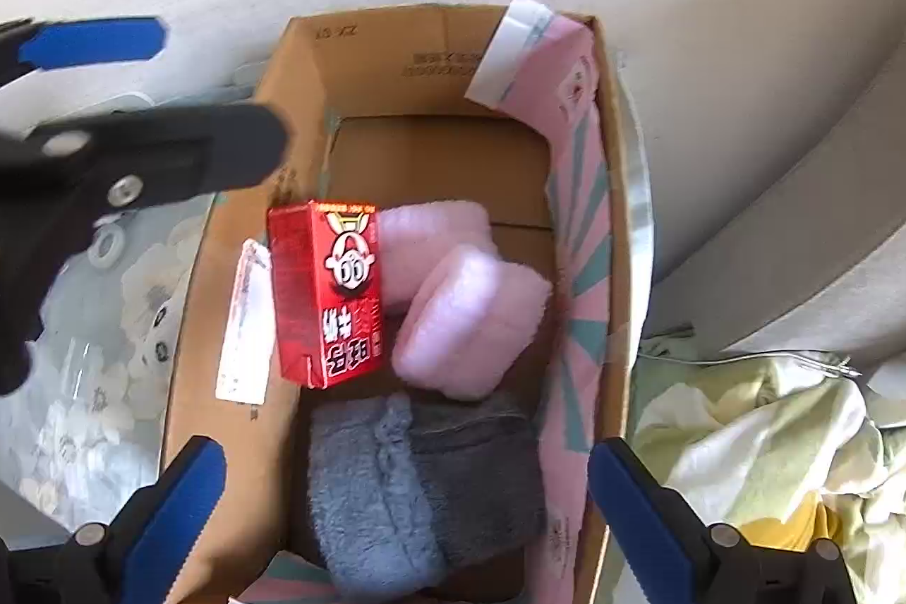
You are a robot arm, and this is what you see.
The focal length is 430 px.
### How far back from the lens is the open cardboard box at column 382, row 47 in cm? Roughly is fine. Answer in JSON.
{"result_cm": 22}

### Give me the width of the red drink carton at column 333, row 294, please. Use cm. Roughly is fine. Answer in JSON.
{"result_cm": 5}

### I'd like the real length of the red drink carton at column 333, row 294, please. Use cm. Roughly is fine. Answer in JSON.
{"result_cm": 9}

